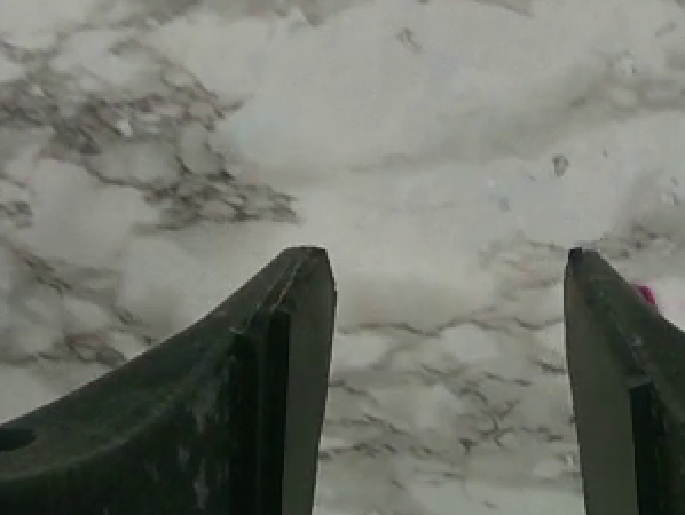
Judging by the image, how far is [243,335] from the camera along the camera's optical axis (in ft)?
0.353

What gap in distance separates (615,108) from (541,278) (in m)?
0.069

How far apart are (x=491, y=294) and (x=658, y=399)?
0.821 feet

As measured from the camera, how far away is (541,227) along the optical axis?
32.7 cm

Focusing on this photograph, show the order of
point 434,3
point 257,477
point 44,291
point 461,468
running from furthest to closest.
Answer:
point 44,291 → point 434,3 → point 461,468 → point 257,477

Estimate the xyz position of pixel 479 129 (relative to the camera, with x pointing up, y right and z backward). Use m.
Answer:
(0.049, 0.053, -0.339)

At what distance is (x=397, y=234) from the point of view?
34.6 centimetres

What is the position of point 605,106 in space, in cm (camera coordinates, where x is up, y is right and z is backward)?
(5.6, 9.8, -32.2)

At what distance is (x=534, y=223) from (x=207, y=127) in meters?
0.143

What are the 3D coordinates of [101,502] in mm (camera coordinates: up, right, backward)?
(-17, -16, -67)

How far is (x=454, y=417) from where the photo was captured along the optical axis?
13.03 inches

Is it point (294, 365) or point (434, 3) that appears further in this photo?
point (434, 3)

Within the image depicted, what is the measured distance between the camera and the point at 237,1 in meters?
0.383

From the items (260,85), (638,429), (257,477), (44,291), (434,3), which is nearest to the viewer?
(638,429)

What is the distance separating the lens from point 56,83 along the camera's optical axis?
409 millimetres

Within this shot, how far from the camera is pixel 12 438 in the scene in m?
0.083

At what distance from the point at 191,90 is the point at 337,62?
0.065 m

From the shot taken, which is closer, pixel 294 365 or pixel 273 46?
pixel 294 365

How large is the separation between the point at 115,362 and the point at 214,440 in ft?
0.995

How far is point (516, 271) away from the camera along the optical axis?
1.077 feet

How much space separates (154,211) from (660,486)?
0.334 meters

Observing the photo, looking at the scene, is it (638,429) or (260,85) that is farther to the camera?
(260,85)

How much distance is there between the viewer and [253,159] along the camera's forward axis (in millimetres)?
371
